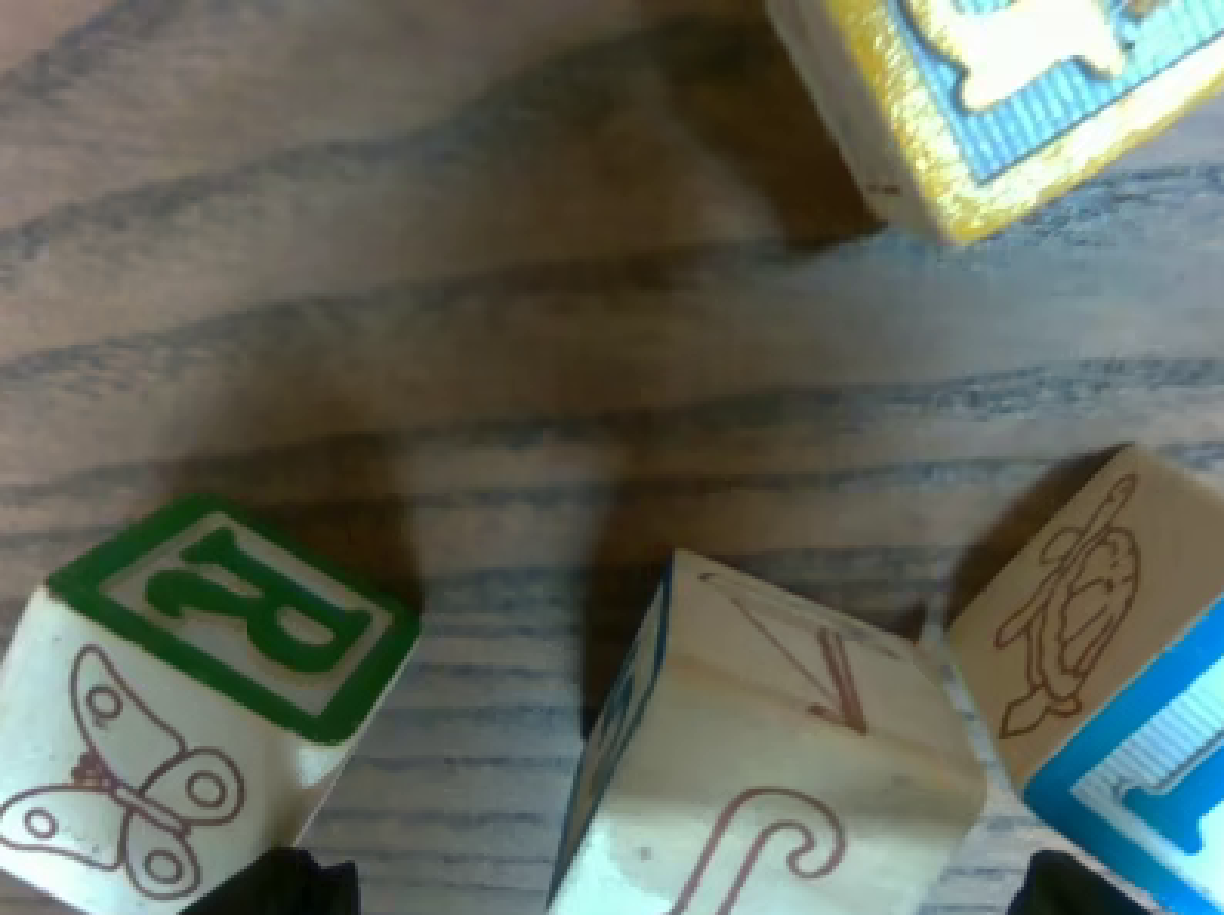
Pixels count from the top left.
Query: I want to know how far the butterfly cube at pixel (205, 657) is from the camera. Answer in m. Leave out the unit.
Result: 0.090
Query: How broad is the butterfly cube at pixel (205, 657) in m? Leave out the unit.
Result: 0.030
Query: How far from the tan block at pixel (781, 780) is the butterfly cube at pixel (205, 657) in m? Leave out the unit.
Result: 0.052
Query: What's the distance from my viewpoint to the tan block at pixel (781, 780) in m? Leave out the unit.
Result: 0.084
